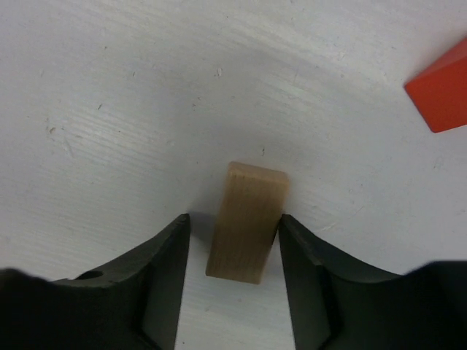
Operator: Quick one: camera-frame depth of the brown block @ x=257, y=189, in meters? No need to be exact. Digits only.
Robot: 0.13
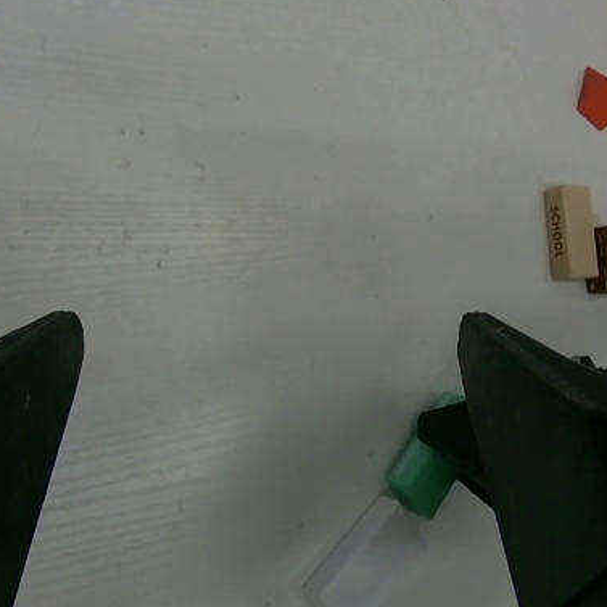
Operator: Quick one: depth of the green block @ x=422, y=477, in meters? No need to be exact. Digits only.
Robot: 0.32
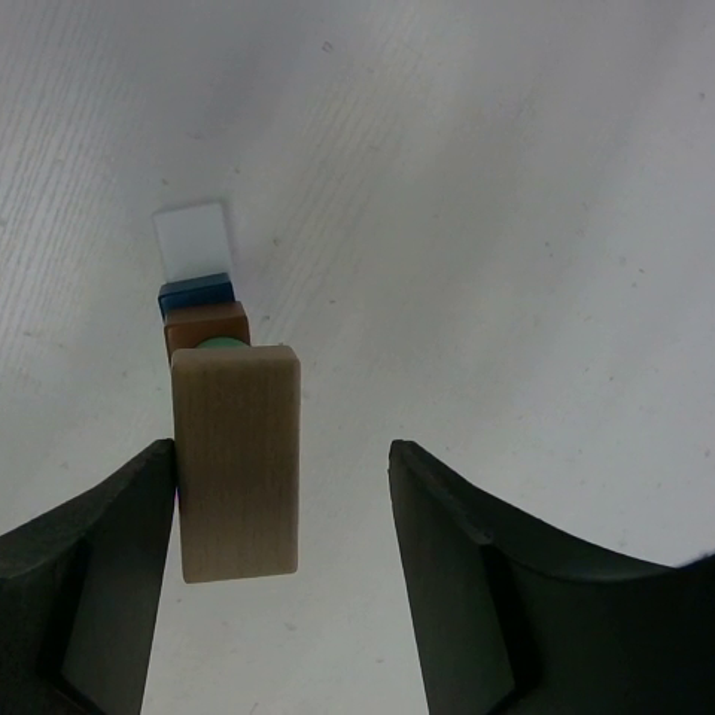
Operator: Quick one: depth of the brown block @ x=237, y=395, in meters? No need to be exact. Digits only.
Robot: 0.13
